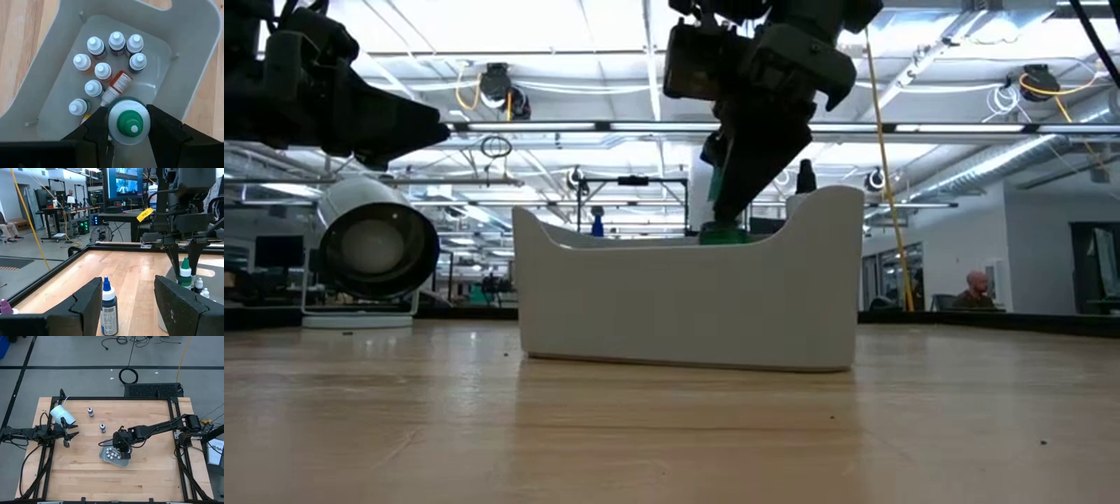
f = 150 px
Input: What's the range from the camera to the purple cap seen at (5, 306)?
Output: Judging by eye, the purple cap seen at (5, 306) is 0.22 m from the camera.
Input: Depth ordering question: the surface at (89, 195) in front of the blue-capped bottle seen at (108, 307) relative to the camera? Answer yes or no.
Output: no
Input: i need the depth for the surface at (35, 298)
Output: The estimated depth of the surface at (35, 298) from the camera is 0.43 m.
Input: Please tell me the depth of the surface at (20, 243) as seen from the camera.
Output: The surface at (20, 243) is at a depth of 4.59 m.
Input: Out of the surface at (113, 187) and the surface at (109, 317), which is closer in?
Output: Of the surface at (113, 187) and the surface at (109, 317), the shallower in depth is the surface at (109, 317).
